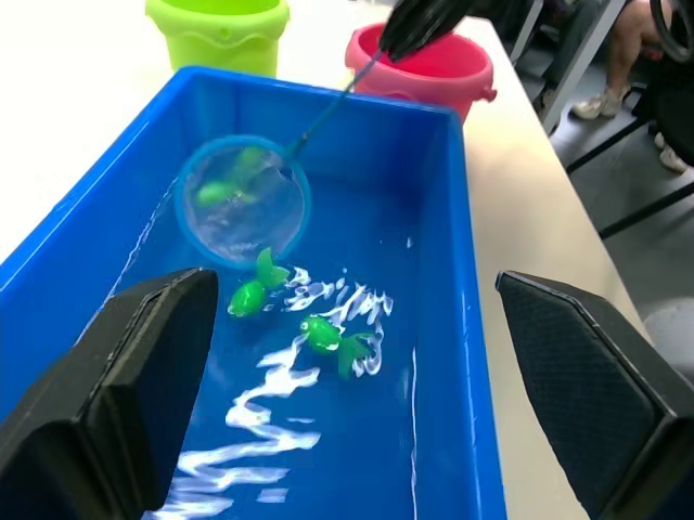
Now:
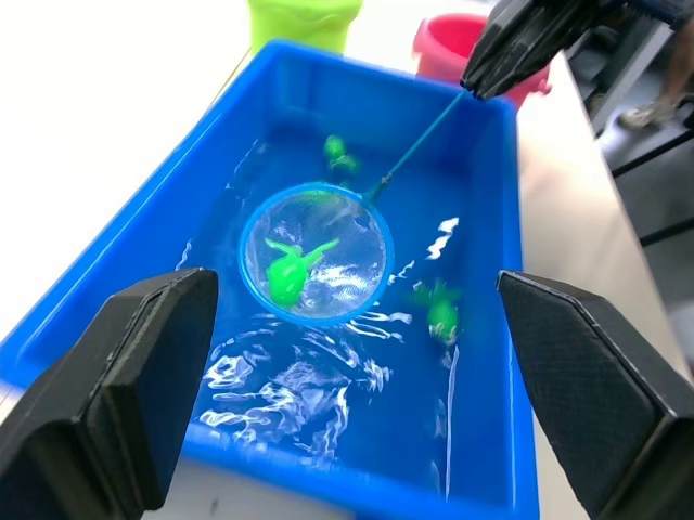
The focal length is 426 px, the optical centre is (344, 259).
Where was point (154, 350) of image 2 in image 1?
on the gripper
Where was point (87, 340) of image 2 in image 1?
on the gripper
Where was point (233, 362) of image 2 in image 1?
hidden
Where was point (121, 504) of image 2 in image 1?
on the gripper
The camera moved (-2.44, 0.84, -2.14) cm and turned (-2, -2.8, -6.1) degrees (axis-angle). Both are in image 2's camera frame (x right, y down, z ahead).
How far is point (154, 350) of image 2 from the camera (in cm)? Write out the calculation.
Match in image 1: it moves with the camera, so can't triangulate
Depth ≈ 6.3 cm
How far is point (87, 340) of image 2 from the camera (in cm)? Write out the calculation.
Match in image 1: it moves with the camera, so can't triangulate
Depth ≈ 6.3 cm
